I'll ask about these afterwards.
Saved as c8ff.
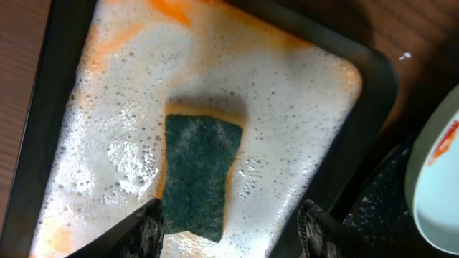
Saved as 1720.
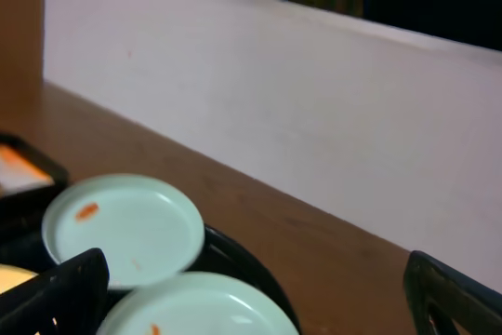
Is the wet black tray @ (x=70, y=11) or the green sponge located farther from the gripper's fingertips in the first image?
the wet black tray
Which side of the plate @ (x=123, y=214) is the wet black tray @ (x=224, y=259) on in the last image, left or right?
right
